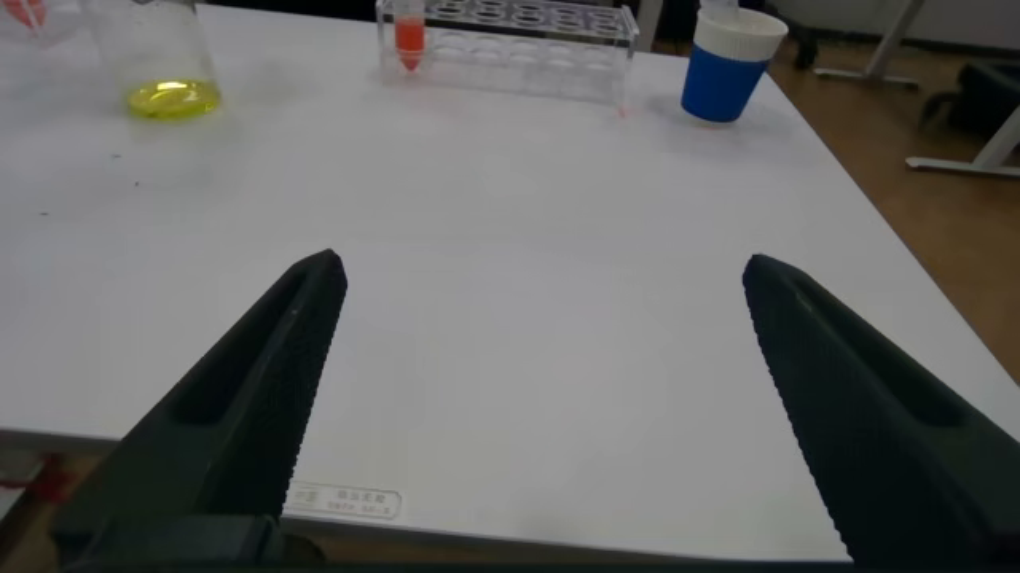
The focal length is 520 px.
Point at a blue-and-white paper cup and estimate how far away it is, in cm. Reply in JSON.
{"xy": [735, 45], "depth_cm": 43.8}
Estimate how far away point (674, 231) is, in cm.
37.1
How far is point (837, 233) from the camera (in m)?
0.389
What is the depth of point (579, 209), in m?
0.381
